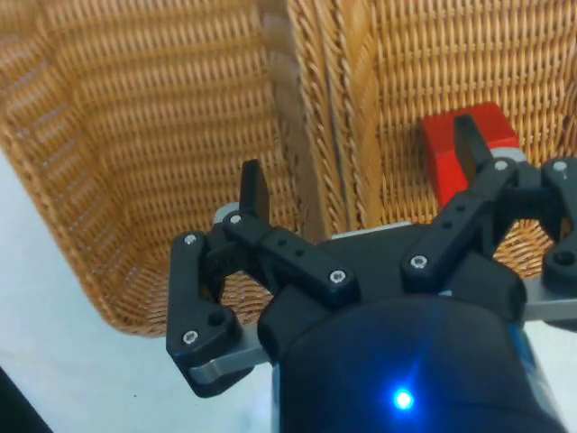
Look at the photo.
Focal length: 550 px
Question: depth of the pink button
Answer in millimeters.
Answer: This photo doesn't show any pink button.

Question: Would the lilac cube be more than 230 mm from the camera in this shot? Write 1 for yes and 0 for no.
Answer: There isn't a lilac cube in this view.

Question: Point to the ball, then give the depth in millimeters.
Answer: This photo doesn't show any ball.

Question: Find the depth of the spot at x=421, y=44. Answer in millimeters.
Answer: It's 343 mm away.

